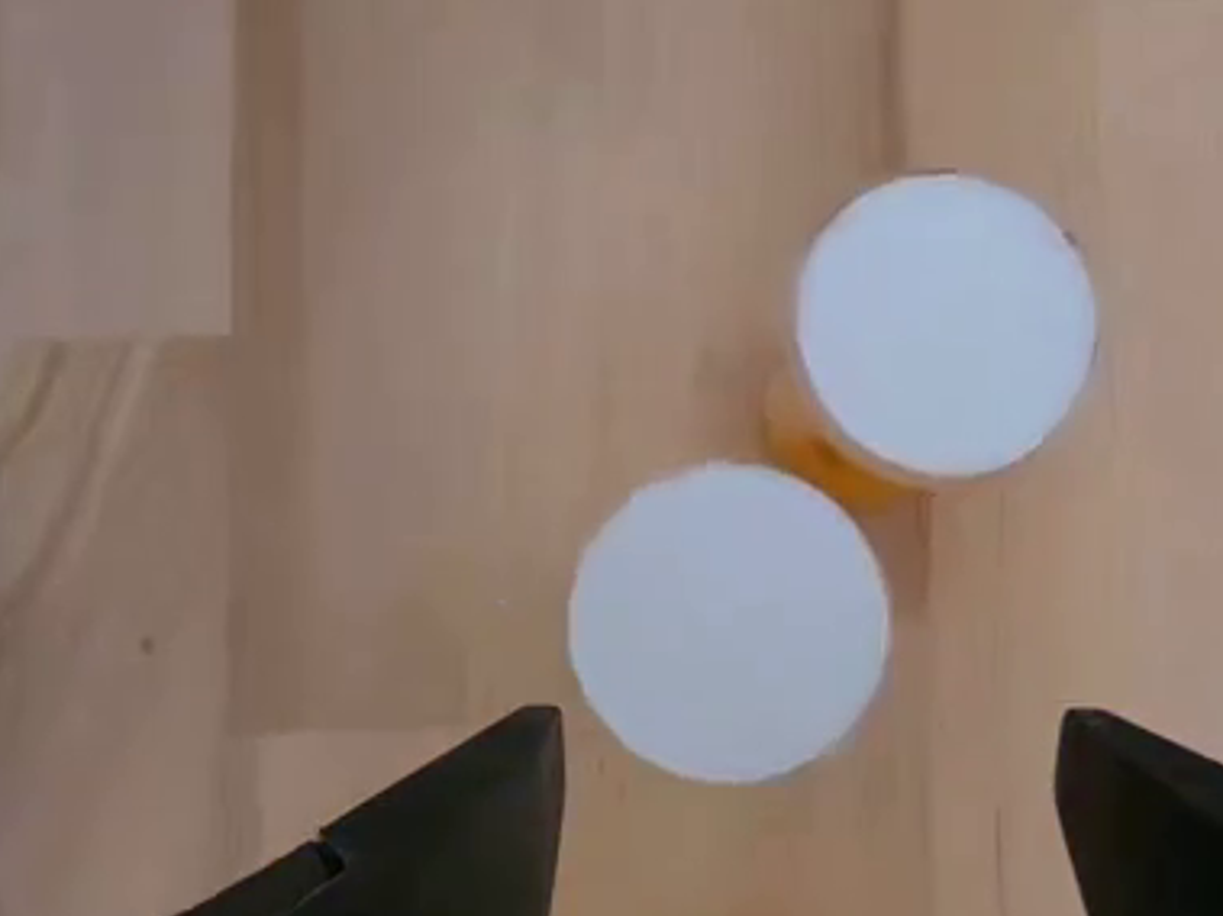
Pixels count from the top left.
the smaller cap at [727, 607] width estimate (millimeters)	45
